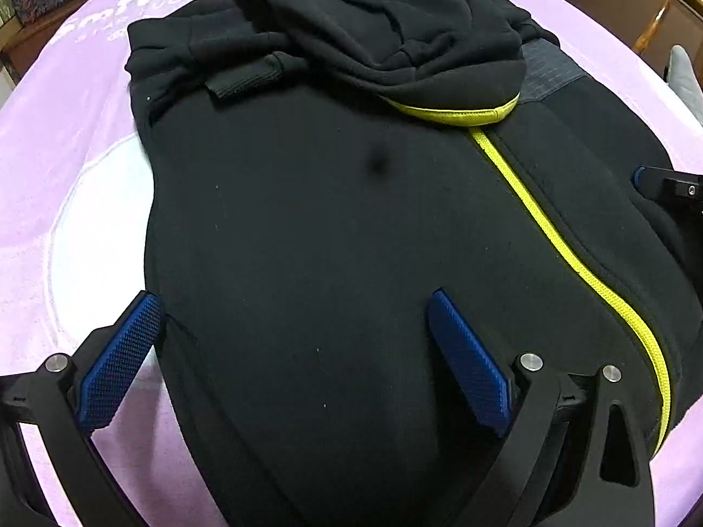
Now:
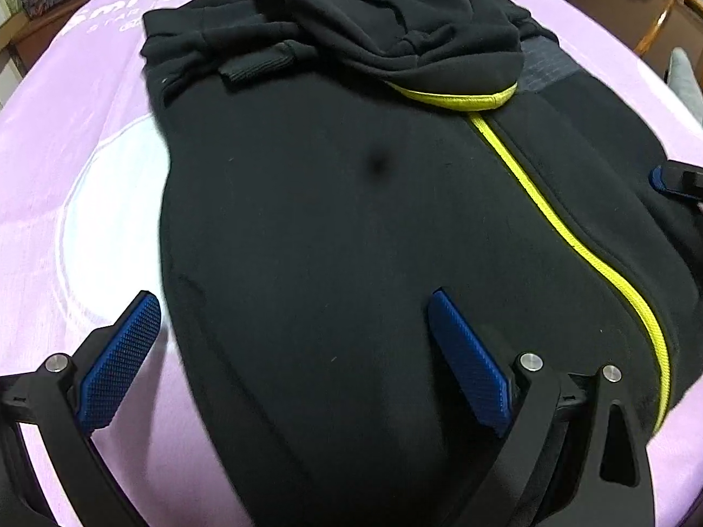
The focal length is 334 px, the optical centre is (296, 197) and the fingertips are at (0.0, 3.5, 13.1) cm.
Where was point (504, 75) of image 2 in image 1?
[505, 86]
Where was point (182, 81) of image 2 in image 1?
[168, 97]
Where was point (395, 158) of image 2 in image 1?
[393, 174]
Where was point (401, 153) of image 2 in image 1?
[398, 169]
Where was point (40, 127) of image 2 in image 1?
[28, 144]
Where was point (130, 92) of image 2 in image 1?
[117, 107]
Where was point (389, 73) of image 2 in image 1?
[385, 87]
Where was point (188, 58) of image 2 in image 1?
[174, 72]
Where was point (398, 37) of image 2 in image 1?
[394, 47]
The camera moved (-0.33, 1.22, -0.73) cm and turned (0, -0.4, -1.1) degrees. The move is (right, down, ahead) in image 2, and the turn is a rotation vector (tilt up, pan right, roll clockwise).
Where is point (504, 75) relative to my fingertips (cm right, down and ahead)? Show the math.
Same point in image 1: (505, 86)
Lens distortion: too large to triangulate
Depth by eye: about 16.6 cm
Right of the camera: about 12.7 cm
Down from the camera: about -7.5 cm
Offset = (right, down, depth) - fingertips = (12.7, -7.5, 16.6) - (0.0, 3.5, 13.1) = (12.7, -11.0, 3.5) cm
Between the fingers? no
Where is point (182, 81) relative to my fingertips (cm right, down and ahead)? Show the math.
Same point in image 1: (168, 97)
Lens distortion: too large to triangulate
Depth by eye: about 21.5 cm
Right of the camera: about -8.0 cm
Down from the camera: about -8.2 cm
Offset = (right, down, depth) - fingertips = (-8.0, -8.2, 21.5) - (0.0, 3.5, 13.1) = (-8.0, -11.7, 8.4) cm
Between the fingers? no
